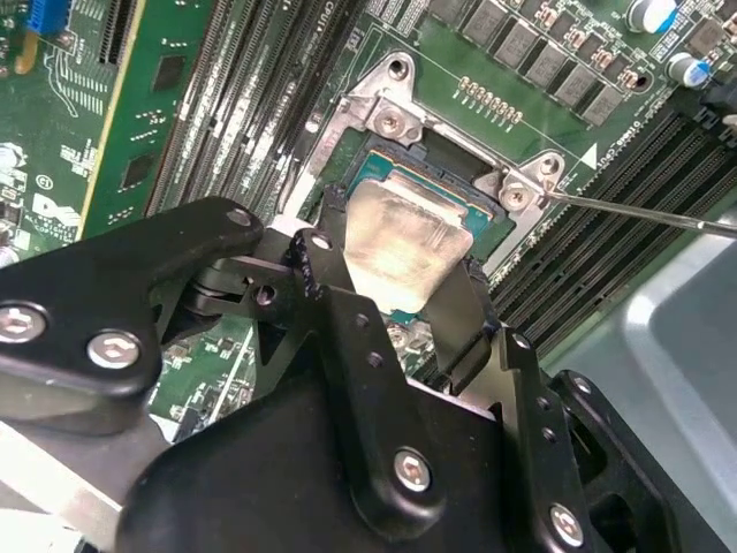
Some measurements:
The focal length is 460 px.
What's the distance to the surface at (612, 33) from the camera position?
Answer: It's 4.7 inches away.
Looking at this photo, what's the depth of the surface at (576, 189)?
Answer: 5.8 inches, roughly.
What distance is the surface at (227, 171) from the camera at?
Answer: About 5.6 inches.
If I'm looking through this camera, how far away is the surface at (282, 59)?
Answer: I'd say 4.9 inches.
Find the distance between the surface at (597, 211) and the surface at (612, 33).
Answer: roughly 2.1 inches
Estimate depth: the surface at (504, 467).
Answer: Roughly 3.1 inches.
